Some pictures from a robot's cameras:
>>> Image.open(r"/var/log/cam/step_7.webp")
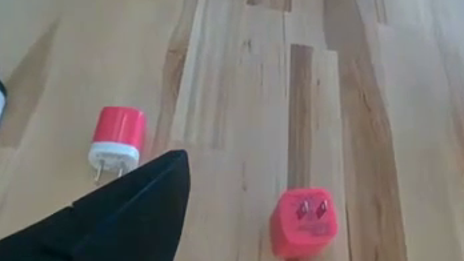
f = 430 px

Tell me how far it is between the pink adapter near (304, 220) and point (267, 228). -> 4.2 cm
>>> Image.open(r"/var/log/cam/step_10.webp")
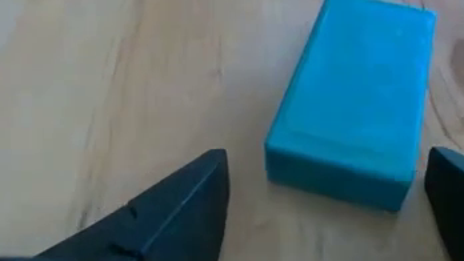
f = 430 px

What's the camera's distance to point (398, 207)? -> 9.7 cm
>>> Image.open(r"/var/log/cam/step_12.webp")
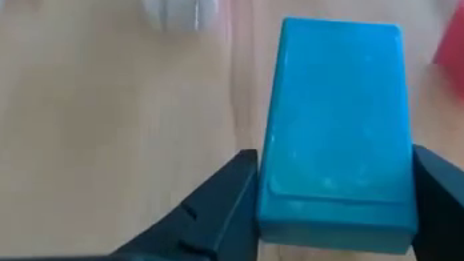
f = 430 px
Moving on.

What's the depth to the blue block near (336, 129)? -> 9.5 cm
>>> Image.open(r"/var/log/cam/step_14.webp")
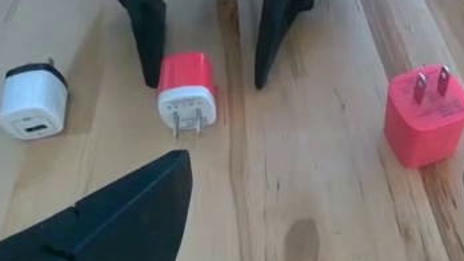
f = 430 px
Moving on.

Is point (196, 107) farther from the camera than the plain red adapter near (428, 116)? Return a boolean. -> True
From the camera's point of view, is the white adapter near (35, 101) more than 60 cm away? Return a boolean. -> False
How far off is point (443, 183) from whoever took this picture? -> 20.9 cm
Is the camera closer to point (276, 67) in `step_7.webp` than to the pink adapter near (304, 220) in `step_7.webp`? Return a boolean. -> False
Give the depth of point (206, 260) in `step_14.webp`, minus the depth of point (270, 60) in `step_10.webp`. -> 8.1 cm
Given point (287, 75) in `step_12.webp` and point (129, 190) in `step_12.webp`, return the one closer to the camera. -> Point (287, 75) in `step_12.webp`
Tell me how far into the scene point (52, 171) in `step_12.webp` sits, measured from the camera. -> 15.5 cm
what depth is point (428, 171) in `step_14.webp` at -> 21.4 cm
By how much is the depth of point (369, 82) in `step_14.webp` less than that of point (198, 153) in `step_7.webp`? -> 6.8 cm
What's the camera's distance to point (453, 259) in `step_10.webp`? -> 9.0 cm
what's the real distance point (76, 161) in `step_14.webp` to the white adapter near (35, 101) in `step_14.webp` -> 4.1 cm
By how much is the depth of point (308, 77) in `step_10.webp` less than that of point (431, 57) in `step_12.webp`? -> 7.4 cm
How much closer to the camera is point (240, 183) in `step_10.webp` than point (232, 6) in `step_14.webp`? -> 20.6 cm
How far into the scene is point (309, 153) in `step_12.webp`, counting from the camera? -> 9.2 cm
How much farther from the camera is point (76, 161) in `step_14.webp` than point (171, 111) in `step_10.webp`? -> 13.8 cm
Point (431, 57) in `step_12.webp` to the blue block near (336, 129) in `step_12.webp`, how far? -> 10.8 cm
